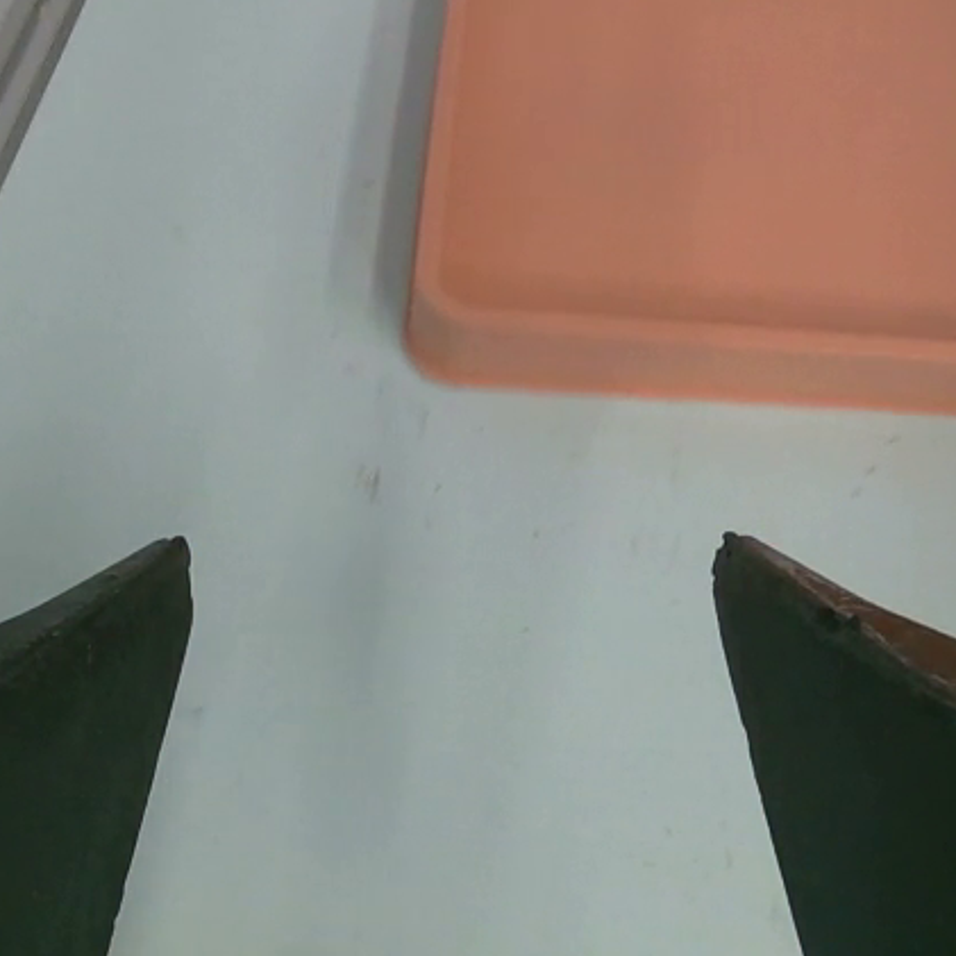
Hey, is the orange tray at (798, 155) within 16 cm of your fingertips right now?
Nope
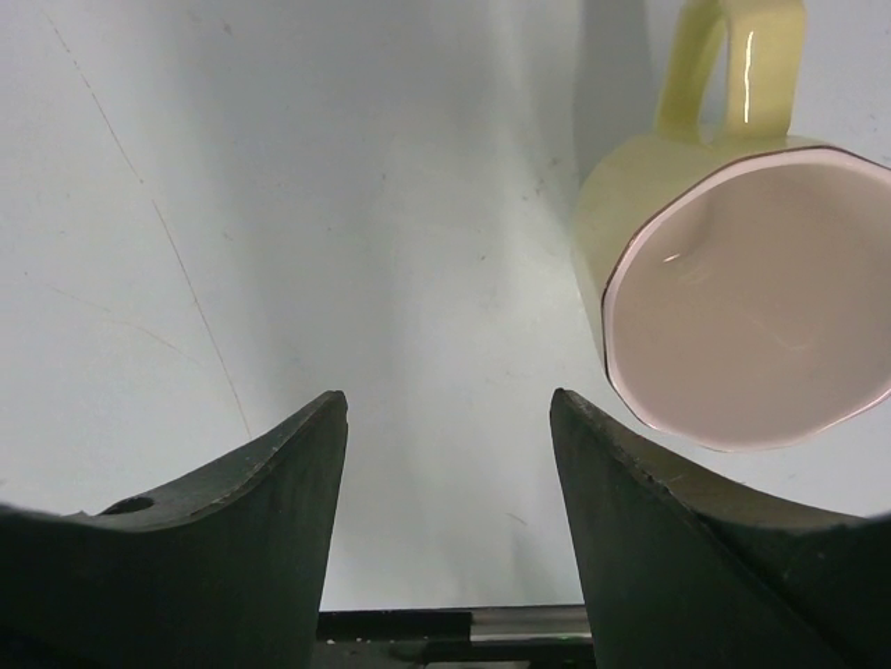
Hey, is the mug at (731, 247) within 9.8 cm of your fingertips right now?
Nope
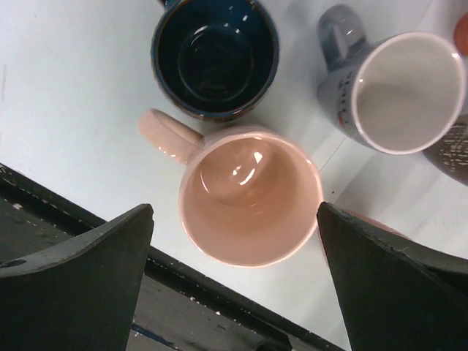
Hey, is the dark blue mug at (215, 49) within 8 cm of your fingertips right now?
Nope
